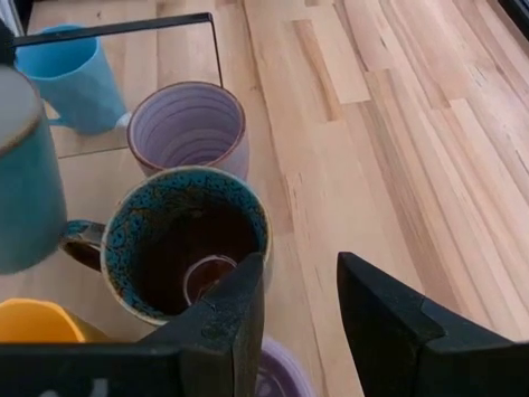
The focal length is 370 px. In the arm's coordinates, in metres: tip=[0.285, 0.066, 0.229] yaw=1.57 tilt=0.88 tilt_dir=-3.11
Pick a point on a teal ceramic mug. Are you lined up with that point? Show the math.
Teal ceramic mug: pixel (187, 225)
Spot straight below the gripper: (293, 362)
Error right in the picture ≈ -0.078 m
Error up in the picture ≈ 0.083 m
Picture right, in the arm's axes = (cos(yaw), sin(yaw)) = (cos(1.57), sin(1.57)) = (0.001, 1.000)
Picture up, in the arm's axes = (-sin(yaw), cos(yaw)) = (-1.000, 0.001)
Move = error right * picture right + error up * picture up = -0.078 * (0.001, 1.000) + 0.083 * (-1.000, 0.001) = (-0.083, -0.078) m
New position = tip + move = (0.285, 0.066) + (-0.083, -0.078) = (0.202, -0.012) m
Distance to move = sqrt((-0.083)^2 + (-0.078)^2) = 0.114 m
Lined up (within 0.02 m)? 0.114 >= 0.02, so no
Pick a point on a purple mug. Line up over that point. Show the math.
Purple mug: pixel (187, 124)
Spot straight below the gripper: (293, 362)
Error right in the picture ≈ -0.084 m
Error up in the picture ≈ 0.168 m
Picture right, in the arm's axes = (cos(yaw), sin(yaw)) = (cos(1.57), sin(1.57)) = (0.001, 1.000)
Picture up, in the arm's axes = (-sin(yaw), cos(yaw)) = (-1.000, 0.001)
Move = error right * picture right + error up * picture up = -0.084 * (0.001, 1.000) + 0.168 * (-1.000, 0.001) = (-0.168, -0.084) m
New position = tip + move = (0.285, 0.066) + (-0.168, -0.084) = (0.117, -0.018) m
Distance to move = sqrt((-0.168)^2 + (-0.084)^2) = 0.188 m
Lined up before moving (within 0.02 m)? 0.188 >= 0.02, so no
